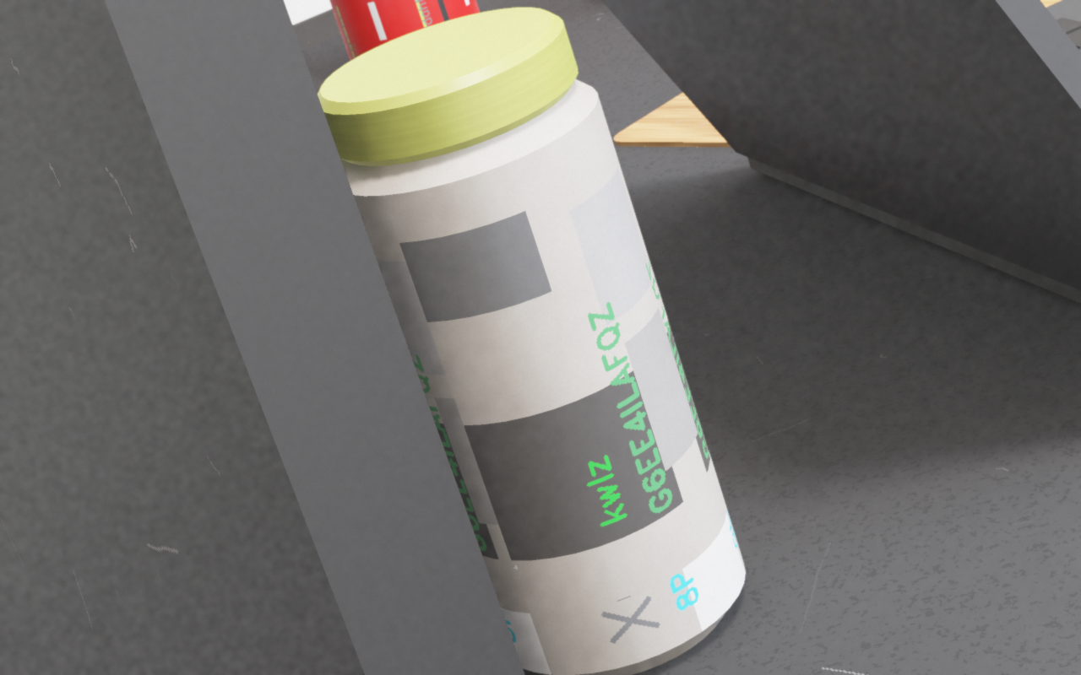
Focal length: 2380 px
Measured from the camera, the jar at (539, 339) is 51.8 centimetres away.
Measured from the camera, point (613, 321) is 52.4 centimetres away.
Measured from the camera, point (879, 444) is 62.5 centimetres away.
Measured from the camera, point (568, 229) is 51.4 centimetres away.
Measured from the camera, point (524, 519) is 53.5 centimetres away.
